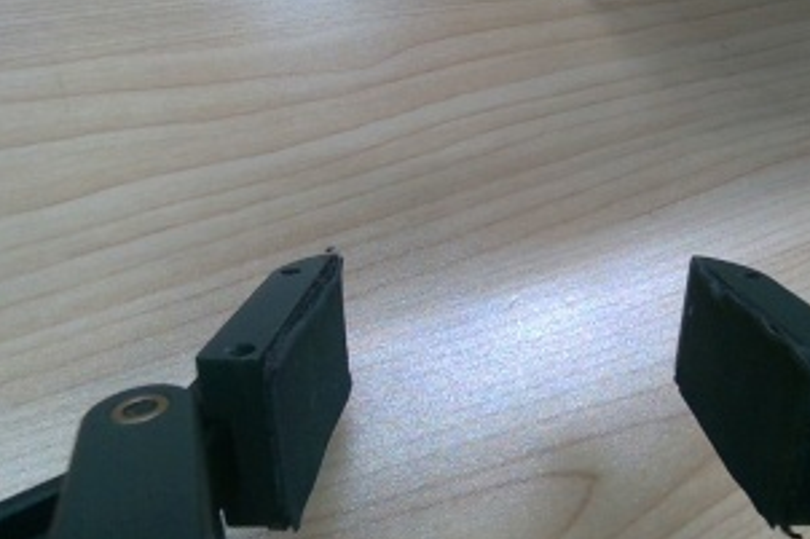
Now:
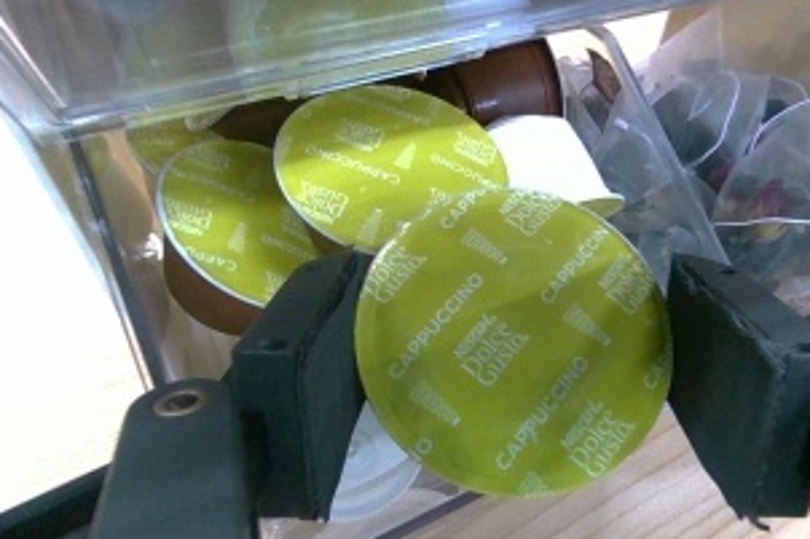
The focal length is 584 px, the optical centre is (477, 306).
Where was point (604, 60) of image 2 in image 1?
out of view
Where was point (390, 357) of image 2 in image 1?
moved
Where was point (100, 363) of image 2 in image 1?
out of view
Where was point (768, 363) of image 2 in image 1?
on the gripper
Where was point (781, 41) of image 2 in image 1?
out of view
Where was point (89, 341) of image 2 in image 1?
out of view
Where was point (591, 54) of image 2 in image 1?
out of view
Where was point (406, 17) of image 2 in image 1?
out of view
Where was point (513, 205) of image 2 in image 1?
out of view
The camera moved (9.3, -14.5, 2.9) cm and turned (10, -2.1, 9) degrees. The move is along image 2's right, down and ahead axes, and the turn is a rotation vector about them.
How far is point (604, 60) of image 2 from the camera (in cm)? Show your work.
Same point in image 1: out of view, so can't triangulate
Estimated depth ≈ 19.3 cm
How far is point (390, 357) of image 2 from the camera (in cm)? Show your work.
Same point in image 1: it moved, so can't triangulate
Estimated depth ≈ 8.6 cm
